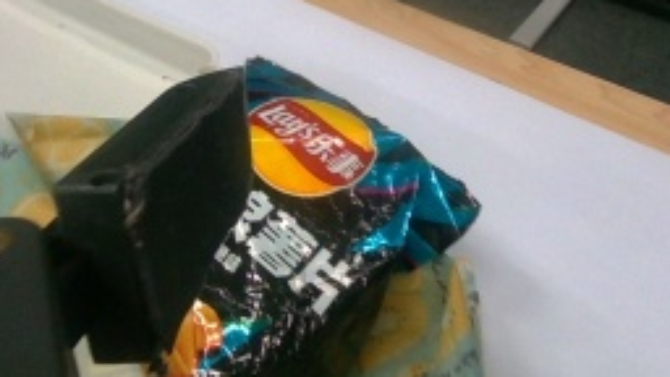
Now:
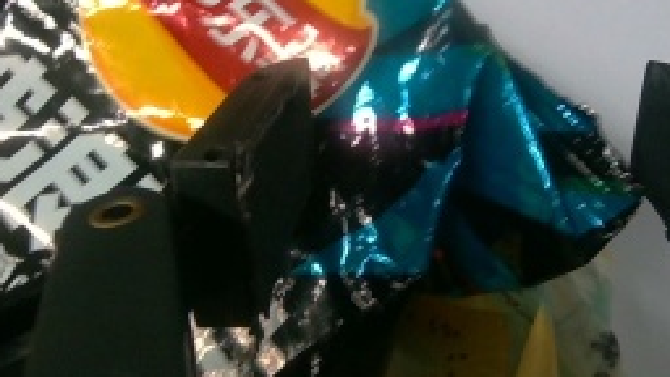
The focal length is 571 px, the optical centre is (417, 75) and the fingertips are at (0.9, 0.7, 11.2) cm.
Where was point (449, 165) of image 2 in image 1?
[409, 208]
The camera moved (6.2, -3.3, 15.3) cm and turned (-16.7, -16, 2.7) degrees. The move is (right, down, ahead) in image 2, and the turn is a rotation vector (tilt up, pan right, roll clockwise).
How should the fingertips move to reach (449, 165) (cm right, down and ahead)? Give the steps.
In image 1: (409, 208)
Lens distortion: small
With the camera's turn undone = (409, 208) rotated by (16.7, 16, -2.7) degrees = (574, 36)
Disparity in y = 36 - 165 = -129 px
Pixels from centre = 36 - 75 = -39 px
Depth = (focal length * move down - pixels from centre * move ahead) / disparity = (571 * (-3.3) - (-39) * 15.3) / (-129) = (-1884.3 - (-596.7)) / (-129) = -1287.6 / (-129) = 10.0 cm
Right of the camera = (x - centre x) * depth / focal length = (449 - 417) * 10.0 / 571 = 0.6 cm
Down from the camera = (y - centre y) * depth / focal length = (165 - 75) * 10.0 / 571 = 1.6 cm
From the fingertips = (right, down, depth) - fingertips = (0.6, 1.6, 10.0) - (0.9, 0.7, 11.2) = (-0.3, 0.9, -1.2) cm
Would the fingertips close on that exact spot? yes
